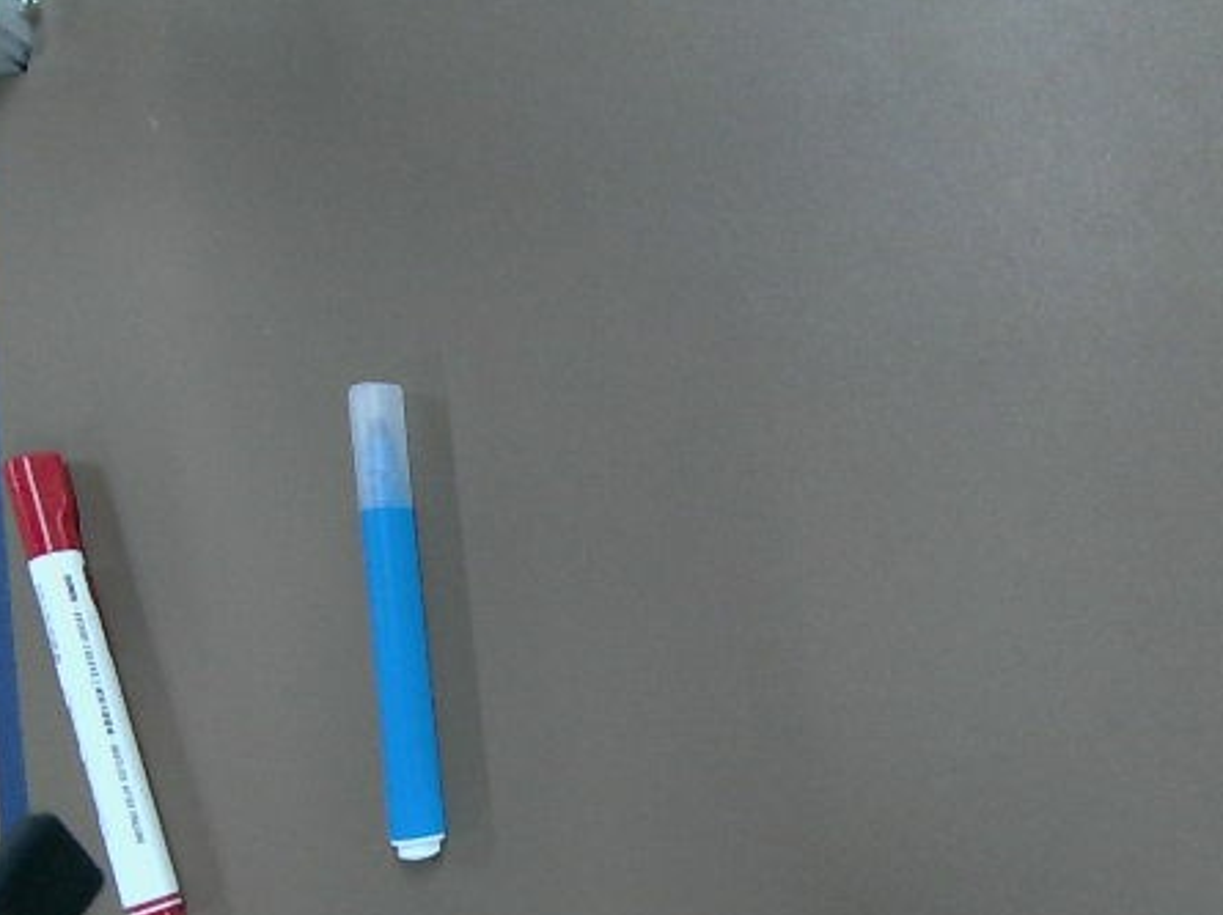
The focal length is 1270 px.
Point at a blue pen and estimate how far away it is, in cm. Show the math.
Position in the image: (375, 405)
Edge pixels: (375, 382), (420, 857)
Size in the image = √((420 - 375)² + (857 - 382)²) = 477 px
True size ≈ 13.4 cm
Distance from the camera = focal length × true size / size in the image = 1270 × 13.4 / 477 = 35.7 cm
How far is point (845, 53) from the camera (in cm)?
34.9
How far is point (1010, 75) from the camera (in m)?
0.341
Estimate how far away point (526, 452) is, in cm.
35.9
